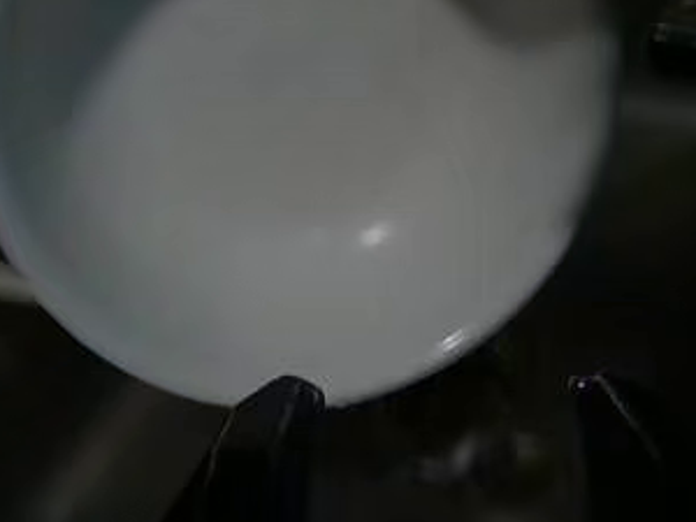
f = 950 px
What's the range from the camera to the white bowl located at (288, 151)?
240 millimeters.
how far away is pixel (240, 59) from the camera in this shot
232 millimeters.
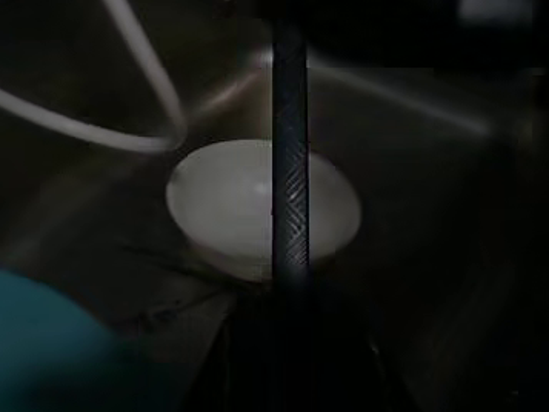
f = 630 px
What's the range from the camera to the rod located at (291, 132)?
101 millimeters.
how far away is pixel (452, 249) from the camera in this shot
517 millimeters.
